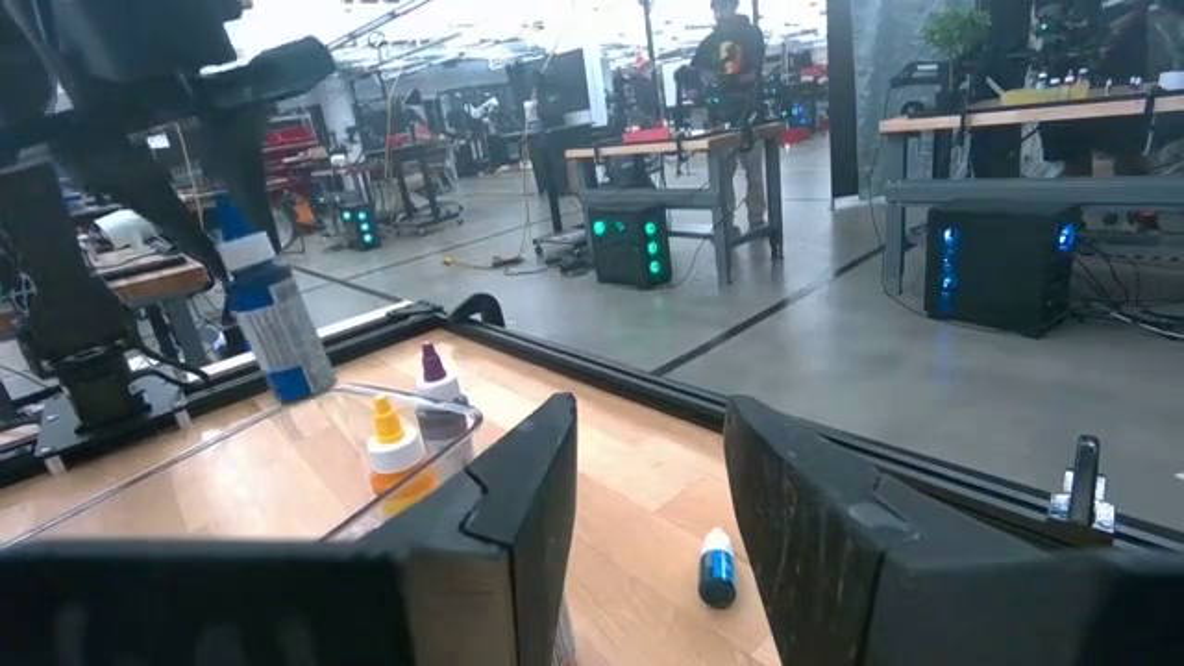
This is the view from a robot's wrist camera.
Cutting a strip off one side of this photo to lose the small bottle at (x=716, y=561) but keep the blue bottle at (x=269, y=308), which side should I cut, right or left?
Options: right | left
right
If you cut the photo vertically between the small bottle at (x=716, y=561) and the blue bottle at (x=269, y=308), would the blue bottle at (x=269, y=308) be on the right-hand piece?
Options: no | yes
no
